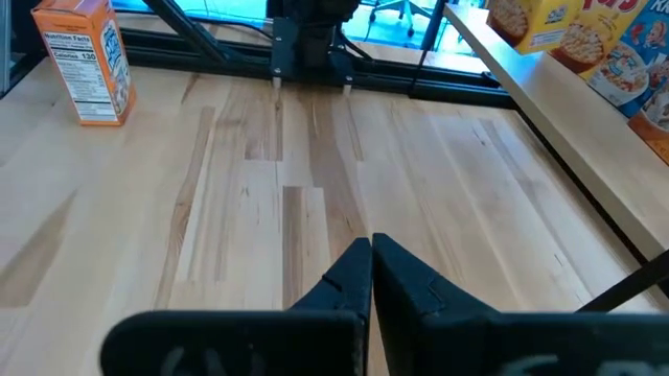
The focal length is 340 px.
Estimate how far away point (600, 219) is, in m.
0.43
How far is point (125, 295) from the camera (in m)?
0.26
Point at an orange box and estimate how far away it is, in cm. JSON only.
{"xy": [77, 25], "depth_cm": 30.5}
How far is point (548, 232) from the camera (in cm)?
39.9
